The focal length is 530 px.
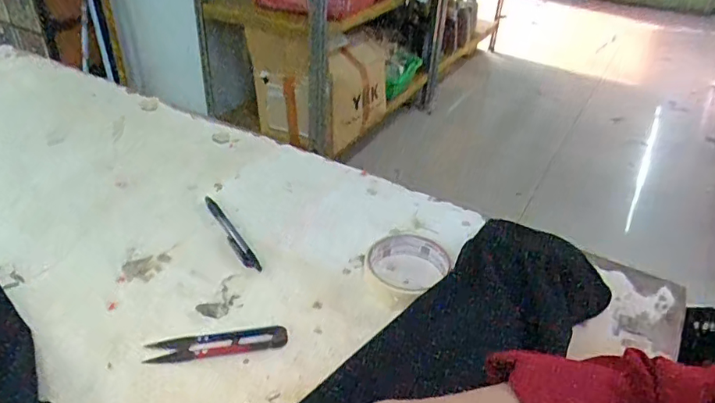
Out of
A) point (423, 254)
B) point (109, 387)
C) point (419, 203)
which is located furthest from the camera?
point (419, 203)

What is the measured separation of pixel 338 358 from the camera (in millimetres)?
442

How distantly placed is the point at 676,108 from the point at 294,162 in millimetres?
2293

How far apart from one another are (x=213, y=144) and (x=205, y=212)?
14.6 centimetres

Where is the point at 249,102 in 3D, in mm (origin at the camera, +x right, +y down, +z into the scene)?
(-191, -175, 934)

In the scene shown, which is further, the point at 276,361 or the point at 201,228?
the point at 201,228

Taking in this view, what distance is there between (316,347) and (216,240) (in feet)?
0.59

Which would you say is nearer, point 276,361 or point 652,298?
point 276,361

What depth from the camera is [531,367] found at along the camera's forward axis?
33.3cm

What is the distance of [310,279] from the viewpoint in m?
0.53

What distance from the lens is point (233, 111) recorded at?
1002 millimetres

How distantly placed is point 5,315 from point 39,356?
54mm

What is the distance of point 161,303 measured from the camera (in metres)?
0.49

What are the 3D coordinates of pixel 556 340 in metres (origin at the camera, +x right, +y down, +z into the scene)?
(0.190, 0.132, 0.503)

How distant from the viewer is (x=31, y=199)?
0.63 m

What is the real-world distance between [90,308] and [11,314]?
0.06 metres

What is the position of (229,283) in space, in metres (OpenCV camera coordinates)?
(-0.123, 0.079, 0.507)

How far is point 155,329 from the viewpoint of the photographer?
463 mm

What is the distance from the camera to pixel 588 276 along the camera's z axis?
52.3 centimetres

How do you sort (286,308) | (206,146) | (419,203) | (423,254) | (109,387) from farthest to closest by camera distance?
1. (206,146)
2. (419,203)
3. (423,254)
4. (286,308)
5. (109,387)

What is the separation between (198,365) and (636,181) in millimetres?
2675

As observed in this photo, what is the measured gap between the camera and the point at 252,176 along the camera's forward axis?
660 mm

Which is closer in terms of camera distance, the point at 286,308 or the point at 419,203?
the point at 286,308
